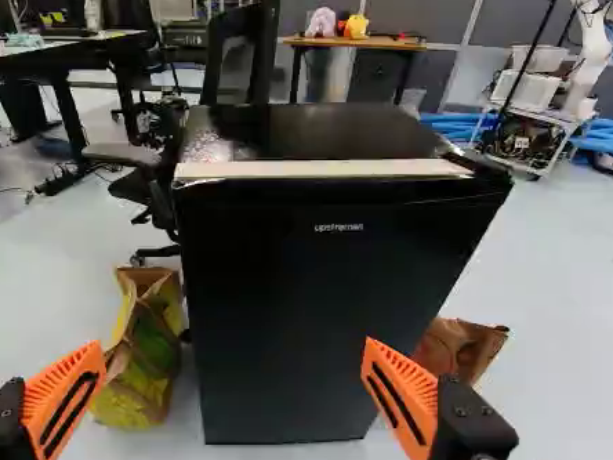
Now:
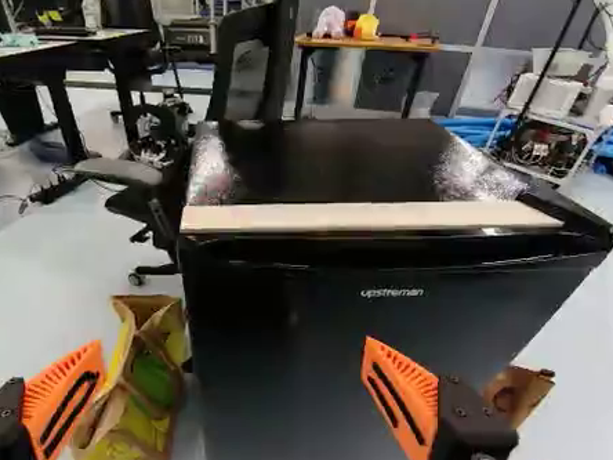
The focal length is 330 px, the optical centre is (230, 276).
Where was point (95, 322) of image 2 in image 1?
[98, 304]
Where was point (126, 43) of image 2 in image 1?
[126, 43]
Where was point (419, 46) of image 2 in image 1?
[406, 45]
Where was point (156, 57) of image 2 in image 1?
[155, 57]
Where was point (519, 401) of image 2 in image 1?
[479, 354]
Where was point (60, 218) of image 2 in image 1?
[63, 209]
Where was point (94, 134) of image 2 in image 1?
[96, 131]
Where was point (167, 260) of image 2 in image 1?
[166, 241]
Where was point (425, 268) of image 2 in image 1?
[364, 207]
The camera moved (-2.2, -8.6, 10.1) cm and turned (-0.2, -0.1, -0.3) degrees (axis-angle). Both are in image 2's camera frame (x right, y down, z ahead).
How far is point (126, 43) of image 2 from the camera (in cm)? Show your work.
Same point in image 1: (126, 43)
Lens distortion: small
With the camera's turn undone = (126, 43) rotated by (0.2, 0.1, 0.3) degrees = (128, 41)
Disparity in x = 128 - 126 = 2 px, too small to triangulate
Estimated depth ≈ 177.9 cm
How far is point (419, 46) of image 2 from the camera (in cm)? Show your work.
Same point in image 1: (406, 45)
Lens distortion: small
With the camera's turn undone = (406, 45) rotated by (0.2, 0.1, 0.3) degrees = (408, 44)
Disparity in x = 408 - 419 = -11 px
Pixels from centre = 408 - 230 = 178 px
Depth = (focal length × move right - pixels from centre × move ahead) / disparity = (330 × (-2.2) - 178 × 10.1) / (-11) = (-726 - 1797.8) / (-11) = -2523.8 / (-11) = 229.4 cm
